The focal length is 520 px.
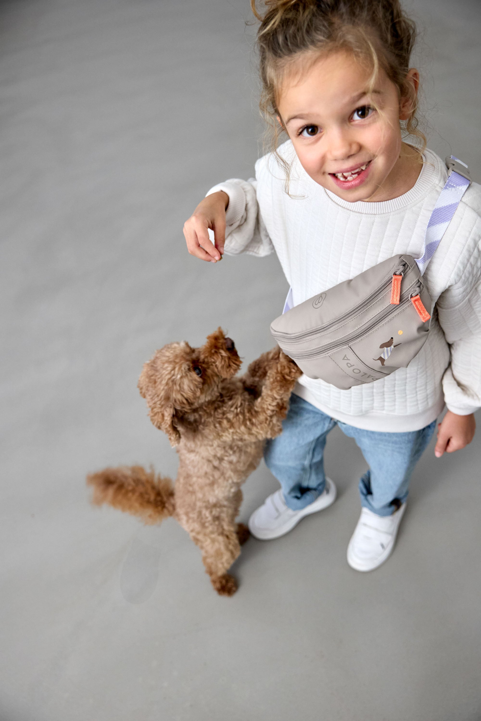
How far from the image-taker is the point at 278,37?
627 millimetres

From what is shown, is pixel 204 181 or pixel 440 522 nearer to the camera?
pixel 440 522

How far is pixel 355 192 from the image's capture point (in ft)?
2.21

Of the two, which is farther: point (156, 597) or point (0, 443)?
point (0, 443)

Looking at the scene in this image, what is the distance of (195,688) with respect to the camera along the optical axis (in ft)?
4.28

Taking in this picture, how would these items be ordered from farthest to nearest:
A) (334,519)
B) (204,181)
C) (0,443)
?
(204,181), (0,443), (334,519)

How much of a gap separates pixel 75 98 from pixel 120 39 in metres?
0.58

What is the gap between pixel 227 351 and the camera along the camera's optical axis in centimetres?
111

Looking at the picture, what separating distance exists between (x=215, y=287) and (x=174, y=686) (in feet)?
4.26

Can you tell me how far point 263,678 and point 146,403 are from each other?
2.52 feet

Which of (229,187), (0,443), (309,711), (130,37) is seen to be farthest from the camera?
(130,37)

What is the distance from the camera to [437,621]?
1.31 meters

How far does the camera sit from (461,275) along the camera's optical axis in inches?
29.0

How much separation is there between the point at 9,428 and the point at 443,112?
7.28 ft

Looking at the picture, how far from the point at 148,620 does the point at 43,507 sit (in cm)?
50

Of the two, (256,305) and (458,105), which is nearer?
(256,305)

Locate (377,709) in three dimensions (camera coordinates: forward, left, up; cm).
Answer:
(122, -32, -82)

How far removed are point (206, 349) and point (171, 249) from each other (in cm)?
116

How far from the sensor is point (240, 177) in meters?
2.26

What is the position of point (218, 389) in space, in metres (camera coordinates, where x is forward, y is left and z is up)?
(1.16, 0.05, -0.06)

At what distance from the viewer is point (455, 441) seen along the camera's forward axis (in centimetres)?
104

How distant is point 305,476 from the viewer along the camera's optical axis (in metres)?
1.38

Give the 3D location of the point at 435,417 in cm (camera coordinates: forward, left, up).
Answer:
(107, -40, -12)
